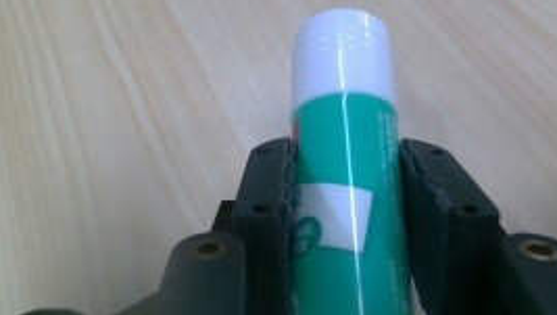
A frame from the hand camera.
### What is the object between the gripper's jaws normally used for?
Sticking paper together

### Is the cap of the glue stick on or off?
On

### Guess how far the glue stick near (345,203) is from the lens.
87 millimetres

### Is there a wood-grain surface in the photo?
Yes, a light wood-grain surface fills the background.

